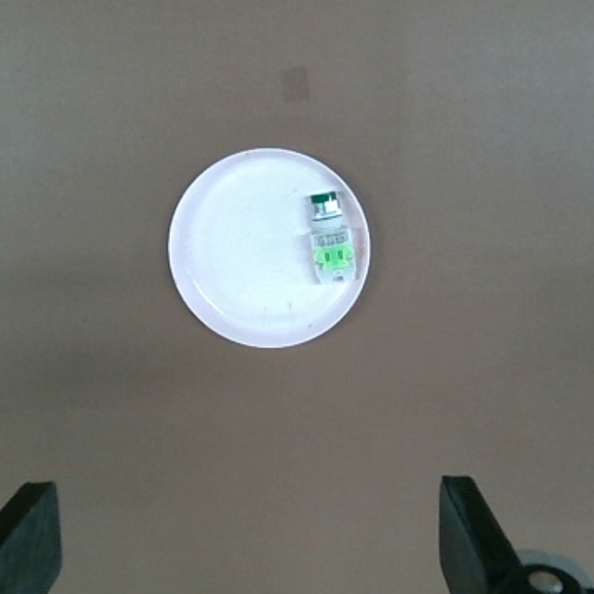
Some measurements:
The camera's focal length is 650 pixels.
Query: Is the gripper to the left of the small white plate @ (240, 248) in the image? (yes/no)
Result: no
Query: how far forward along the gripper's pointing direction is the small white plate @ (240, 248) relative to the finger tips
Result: Around 44.5 centimeters forward.
